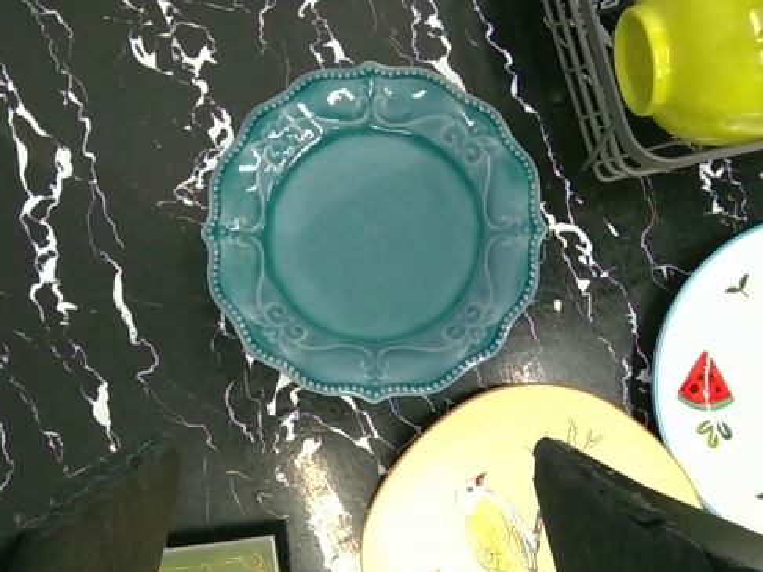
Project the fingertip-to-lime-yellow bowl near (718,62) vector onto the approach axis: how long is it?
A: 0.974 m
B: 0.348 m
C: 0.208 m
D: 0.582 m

C

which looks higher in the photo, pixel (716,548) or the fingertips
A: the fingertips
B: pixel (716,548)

A

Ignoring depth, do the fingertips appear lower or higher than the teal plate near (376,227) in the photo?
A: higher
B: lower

B

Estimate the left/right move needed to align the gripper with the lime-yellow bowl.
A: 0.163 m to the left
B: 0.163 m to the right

B

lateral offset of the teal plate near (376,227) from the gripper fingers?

0.006 m to the right

